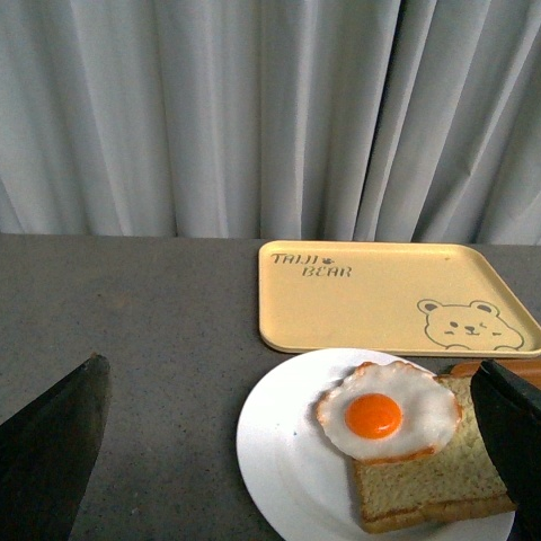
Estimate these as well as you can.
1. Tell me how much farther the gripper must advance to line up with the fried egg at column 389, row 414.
In the gripper's forward direction, the gap from the tips to the fried egg at column 389, row 414 measures 6 in.
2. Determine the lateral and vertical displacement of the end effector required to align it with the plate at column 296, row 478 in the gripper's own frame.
To line the gripper up with the plate at column 296, row 478 in its own frame, it should move 1 in right and 9 in down.
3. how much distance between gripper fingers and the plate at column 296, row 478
The straight-line distance between the gripper tips and the plate at column 296, row 478 is 11 in.
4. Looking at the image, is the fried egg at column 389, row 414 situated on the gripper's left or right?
The fried egg at column 389, row 414 lies to the gripper's right.
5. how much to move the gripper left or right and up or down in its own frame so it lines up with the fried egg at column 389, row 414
The in-plane displacement from the gripper axis to the fried egg at column 389, row 414 amounts to 4 in right and 7 in down.
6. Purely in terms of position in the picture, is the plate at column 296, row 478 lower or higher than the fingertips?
In the picture, the plate at column 296, row 478 appears lower than the fingertips.
